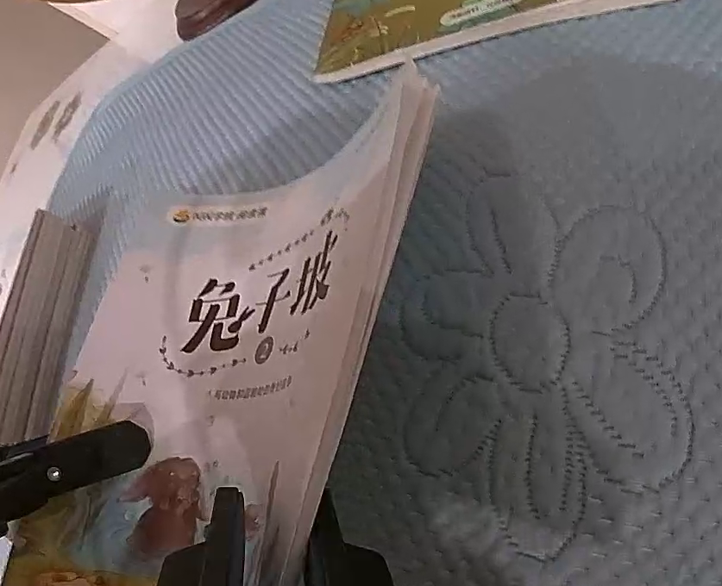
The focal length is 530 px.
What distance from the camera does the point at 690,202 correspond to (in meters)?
0.130

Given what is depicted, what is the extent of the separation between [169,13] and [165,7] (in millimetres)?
39

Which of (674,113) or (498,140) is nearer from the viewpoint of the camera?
(674,113)

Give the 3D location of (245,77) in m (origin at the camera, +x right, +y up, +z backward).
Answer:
(-0.064, 0.132, -0.297)

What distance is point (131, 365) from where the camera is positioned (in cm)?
19.8

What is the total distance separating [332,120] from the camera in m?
0.231

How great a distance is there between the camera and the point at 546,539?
119mm

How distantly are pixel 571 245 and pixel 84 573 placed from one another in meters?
0.188

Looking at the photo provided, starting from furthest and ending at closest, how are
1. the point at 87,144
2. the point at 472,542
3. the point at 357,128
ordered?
the point at 87,144 → the point at 357,128 → the point at 472,542

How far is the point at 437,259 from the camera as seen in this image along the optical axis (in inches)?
6.78

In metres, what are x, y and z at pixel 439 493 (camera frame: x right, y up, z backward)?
(0.023, -0.055, -0.141)

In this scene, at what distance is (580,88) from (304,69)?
149 mm

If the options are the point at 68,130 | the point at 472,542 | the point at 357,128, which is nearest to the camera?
the point at 472,542

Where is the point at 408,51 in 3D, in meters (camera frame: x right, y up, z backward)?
(0.024, 0.103, -0.210)

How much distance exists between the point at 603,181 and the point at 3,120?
73.14 inches

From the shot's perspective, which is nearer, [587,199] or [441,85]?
[587,199]

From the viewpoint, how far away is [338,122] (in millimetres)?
228

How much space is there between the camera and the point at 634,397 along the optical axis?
0.398 ft

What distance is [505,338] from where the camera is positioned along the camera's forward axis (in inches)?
5.86

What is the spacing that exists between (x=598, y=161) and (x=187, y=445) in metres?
0.160

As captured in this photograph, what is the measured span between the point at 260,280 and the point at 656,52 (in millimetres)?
168

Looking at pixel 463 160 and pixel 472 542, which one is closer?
pixel 472 542

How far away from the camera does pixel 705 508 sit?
100mm
